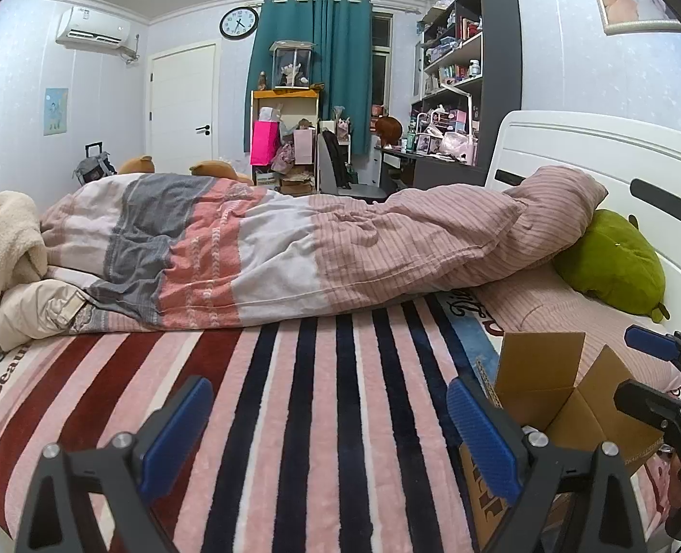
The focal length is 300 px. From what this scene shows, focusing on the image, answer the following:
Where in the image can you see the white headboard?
[621,161]

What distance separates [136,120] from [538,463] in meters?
3.60

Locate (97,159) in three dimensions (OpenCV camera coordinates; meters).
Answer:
(-1.841, -0.938, 1.555)

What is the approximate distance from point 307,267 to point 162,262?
0.28 m

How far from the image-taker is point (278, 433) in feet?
1.06

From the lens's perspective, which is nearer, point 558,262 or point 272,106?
point 558,262

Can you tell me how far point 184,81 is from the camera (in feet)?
7.51

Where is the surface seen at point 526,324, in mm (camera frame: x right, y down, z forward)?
(364, 88, 487)

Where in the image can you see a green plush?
[616,262]

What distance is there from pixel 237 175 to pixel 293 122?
2.06m

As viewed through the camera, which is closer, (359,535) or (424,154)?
(359,535)

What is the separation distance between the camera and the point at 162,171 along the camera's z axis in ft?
8.78

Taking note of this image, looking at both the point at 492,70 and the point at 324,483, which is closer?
the point at 324,483

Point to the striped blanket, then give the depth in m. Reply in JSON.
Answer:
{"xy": [293, 401], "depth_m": 0.372}

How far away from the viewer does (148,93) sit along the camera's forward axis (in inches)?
89.62

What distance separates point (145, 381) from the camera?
35.5cm

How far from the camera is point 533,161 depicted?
0.97 m

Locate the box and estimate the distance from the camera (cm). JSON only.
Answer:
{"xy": [544, 377], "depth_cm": 26.1}

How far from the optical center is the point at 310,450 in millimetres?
305

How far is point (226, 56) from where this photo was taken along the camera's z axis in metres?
2.22

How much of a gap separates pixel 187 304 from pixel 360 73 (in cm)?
269.2

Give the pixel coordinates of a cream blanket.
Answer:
(0, 252)

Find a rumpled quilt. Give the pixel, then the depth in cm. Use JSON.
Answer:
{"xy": [284, 243], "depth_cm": 54.8}
